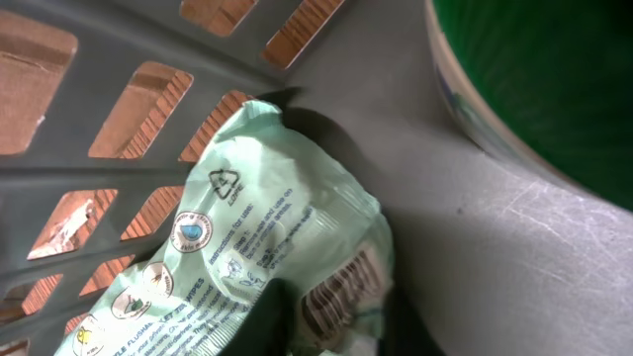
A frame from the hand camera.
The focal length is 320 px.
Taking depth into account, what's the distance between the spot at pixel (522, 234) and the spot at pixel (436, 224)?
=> Around 0.9 inches.
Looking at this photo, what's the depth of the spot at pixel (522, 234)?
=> Around 3.4 inches.
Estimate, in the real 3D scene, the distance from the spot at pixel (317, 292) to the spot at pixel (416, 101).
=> Around 2.3 inches.
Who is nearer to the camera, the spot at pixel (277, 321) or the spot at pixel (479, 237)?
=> The spot at pixel (277, 321).
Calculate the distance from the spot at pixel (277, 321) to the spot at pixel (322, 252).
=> Around 1.0 inches.
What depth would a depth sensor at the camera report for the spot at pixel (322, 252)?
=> Around 3.4 inches.
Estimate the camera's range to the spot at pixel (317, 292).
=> Around 3.3 inches.
